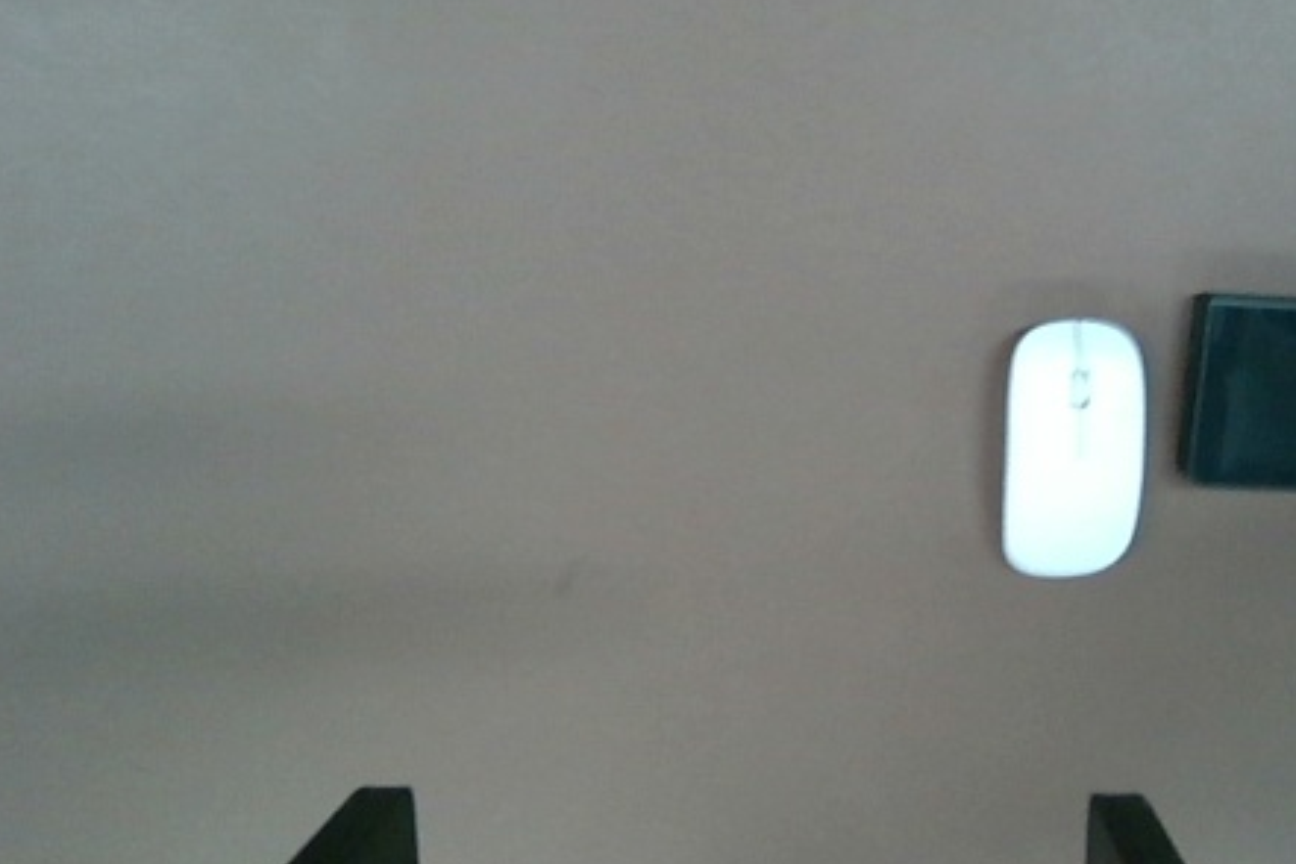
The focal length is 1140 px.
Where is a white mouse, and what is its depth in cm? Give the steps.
Pixel: (1080, 374)
Edge pixels: (1069, 575), (1081, 323)
Size in the image = √((1081 − 1069)² + (575 − 323)²) = 252 px
True size ≈ 10.9 cm
Distance from the camera = focal length × true size ÷ size in the image = 1140 × 10.9 ÷ 252 = 49.3 cm
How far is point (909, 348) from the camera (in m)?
0.486
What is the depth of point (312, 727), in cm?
50.6
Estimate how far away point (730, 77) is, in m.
0.458
